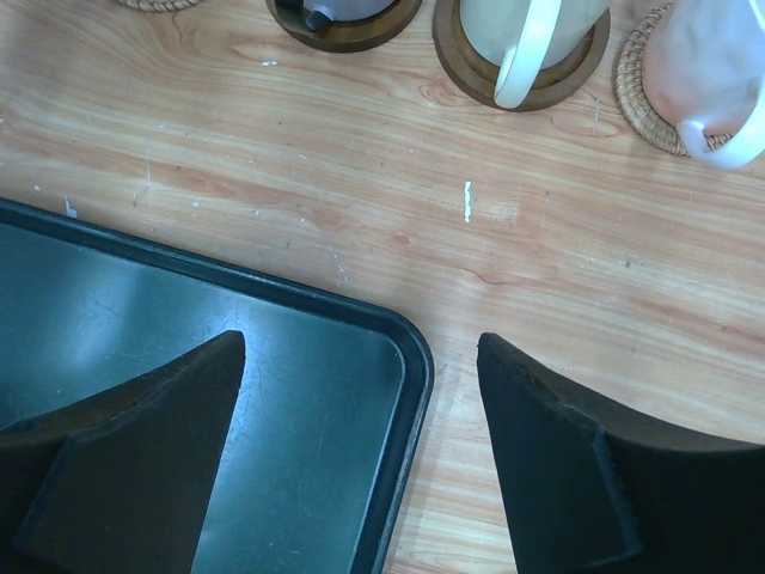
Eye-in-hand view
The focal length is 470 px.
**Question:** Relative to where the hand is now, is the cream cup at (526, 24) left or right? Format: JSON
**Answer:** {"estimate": "right"}

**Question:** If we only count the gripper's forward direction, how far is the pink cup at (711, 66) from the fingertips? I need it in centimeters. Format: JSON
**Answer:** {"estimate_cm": 15.1}

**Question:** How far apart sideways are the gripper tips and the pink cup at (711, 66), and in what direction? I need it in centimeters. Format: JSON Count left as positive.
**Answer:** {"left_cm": -17.3}

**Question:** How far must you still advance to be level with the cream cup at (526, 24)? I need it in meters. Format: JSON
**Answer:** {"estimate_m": 0.145}

